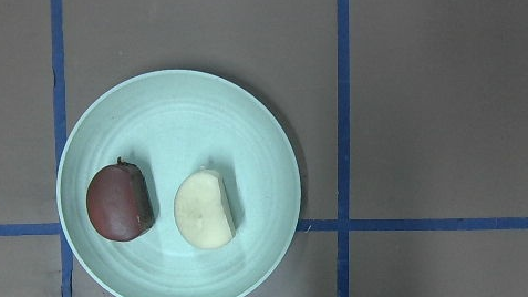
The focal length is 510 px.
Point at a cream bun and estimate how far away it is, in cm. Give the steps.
Pixel: (205, 208)
Edge pixels: (193, 173), (210, 248)
Apparent span = √((210 - 193)² + (248 - 173)²) = 77 px
Actual span ≈ 6.1 cm
Distance from the camera = focal length × actual span / apparent span = 510 × 6.1 / 77 = 40.4 cm
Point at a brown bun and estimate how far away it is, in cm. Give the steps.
Pixel: (117, 202)
Edge pixels: (109, 165), (127, 241)
Apparent span = √((127 - 109)² + (241 - 165)²) = 78 px
Actual span ≈ 6.2 cm
Distance from the camera = focal length × actual span / apparent span = 510 × 6.2 / 78 = 40.5 cm
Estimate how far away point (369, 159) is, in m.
0.439
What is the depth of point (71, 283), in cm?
45.2
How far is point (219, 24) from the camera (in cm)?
43.4
